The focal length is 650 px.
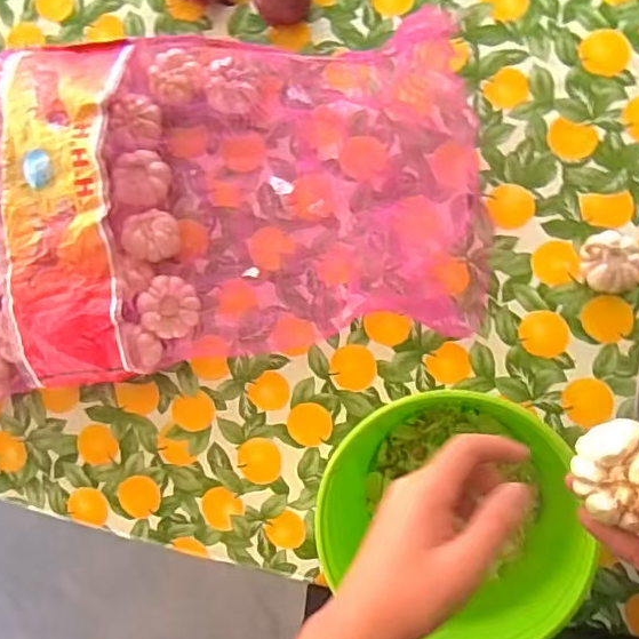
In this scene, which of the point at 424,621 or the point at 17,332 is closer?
the point at 424,621

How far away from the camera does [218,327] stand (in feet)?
2.29

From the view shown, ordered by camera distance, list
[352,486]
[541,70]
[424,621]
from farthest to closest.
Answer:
[541,70]
[352,486]
[424,621]

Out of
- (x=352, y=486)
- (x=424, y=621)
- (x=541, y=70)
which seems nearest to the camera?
(x=424, y=621)

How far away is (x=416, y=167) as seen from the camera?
0.67m

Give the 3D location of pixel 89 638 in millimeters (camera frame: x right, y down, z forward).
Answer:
(-552, 768, 1535)

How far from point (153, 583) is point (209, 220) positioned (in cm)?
105.9

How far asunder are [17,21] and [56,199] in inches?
10.01

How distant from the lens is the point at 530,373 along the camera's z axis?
638 mm

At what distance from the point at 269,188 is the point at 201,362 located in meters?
0.20

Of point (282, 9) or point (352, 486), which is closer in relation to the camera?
point (352, 486)

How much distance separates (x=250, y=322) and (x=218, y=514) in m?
0.21

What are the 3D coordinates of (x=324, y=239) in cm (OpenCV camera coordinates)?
(0.5, -8.3, 68.9)

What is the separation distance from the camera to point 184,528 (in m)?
0.69

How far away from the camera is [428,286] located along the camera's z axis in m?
0.66

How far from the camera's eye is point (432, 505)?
0.39 m

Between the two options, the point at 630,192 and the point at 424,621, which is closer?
the point at 424,621

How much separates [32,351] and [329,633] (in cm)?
45.8

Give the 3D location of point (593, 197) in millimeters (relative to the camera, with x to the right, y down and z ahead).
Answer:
(272, -120, 642)

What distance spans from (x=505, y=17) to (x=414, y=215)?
219 mm

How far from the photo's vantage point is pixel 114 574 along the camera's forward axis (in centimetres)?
159.7

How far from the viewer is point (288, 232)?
69.4 cm

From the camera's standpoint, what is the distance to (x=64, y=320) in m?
0.67
